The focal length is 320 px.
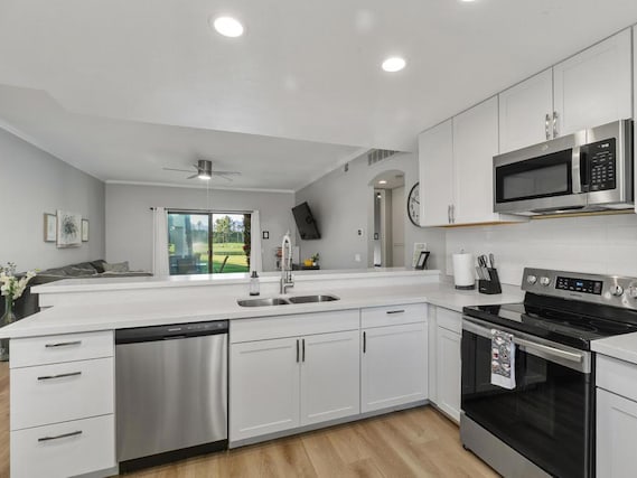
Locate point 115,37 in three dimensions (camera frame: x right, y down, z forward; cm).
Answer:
(-98, -98, 161)

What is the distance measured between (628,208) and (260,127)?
8.41 ft

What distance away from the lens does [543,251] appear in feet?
7.10

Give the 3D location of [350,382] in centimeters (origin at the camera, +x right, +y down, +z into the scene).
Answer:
(23, 99, 222)

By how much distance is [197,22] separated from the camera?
4.89 ft

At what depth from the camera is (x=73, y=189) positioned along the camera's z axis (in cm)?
531

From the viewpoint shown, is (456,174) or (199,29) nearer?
(199,29)

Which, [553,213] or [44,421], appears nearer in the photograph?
[44,421]

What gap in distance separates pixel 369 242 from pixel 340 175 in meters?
1.40

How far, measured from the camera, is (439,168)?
8.74 feet

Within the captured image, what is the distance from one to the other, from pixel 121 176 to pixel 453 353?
21.4ft

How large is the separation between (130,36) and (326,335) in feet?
6.44

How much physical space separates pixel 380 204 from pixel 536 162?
3.72 meters

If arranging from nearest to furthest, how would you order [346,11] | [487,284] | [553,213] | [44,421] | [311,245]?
[346,11], [44,421], [553,213], [487,284], [311,245]

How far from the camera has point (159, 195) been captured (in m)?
7.04

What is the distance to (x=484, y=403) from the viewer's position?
182 cm

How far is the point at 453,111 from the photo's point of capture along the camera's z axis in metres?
2.42

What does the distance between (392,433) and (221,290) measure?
1578 millimetres

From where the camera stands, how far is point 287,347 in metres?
2.07

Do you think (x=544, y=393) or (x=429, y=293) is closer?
(x=544, y=393)

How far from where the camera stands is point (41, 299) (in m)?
2.15

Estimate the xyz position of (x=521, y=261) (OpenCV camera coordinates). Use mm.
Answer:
(1501, 166, 2330)

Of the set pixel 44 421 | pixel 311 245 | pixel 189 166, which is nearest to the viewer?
pixel 44 421
